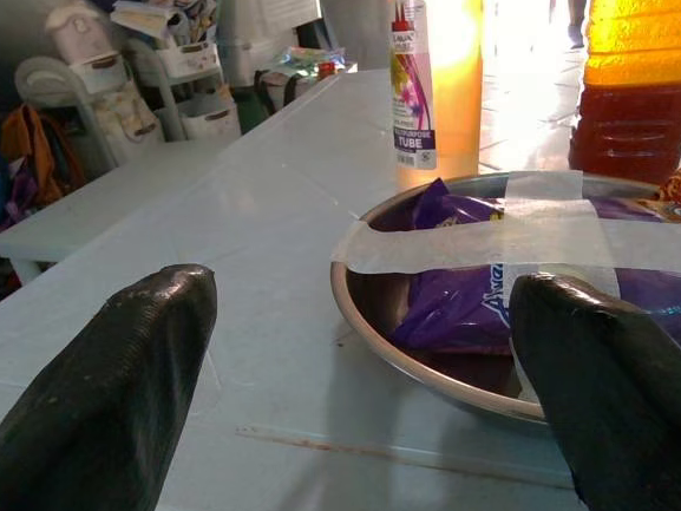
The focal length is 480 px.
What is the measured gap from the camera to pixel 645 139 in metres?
0.265

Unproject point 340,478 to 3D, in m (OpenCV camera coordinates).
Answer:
(0.000, 0.068, 0.145)

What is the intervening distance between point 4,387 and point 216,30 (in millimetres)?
1428

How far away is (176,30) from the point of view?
4.135ft

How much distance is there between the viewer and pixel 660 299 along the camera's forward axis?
0.477 ft

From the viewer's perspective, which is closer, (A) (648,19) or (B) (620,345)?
(B) (620,345)

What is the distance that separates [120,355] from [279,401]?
121 mm

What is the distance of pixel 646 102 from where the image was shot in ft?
0.839

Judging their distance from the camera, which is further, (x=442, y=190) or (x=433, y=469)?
(x=442, y=190)

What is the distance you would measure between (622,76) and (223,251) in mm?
242

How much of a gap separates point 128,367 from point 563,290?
0.070 meters

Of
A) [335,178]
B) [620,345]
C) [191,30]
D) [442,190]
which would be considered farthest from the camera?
[191,30]

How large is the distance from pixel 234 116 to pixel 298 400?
4.585ft

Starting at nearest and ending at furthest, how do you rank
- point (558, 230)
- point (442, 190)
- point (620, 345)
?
point (620, 345) → point (558, 230) → point (442, 190)

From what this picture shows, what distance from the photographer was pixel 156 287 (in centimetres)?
7.9

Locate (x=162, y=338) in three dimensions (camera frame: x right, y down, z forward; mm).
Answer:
(-27, 12, 71)

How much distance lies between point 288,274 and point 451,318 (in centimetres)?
11.3

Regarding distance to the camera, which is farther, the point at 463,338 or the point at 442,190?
the point at 442,190

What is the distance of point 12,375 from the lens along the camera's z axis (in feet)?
0.694

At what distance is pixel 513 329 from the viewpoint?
10.1 centimetres

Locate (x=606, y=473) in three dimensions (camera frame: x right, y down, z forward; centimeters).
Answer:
(3.9, 3.2, 6.9)

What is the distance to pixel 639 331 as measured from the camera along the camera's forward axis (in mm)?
66

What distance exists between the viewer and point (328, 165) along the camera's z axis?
40.6 cm
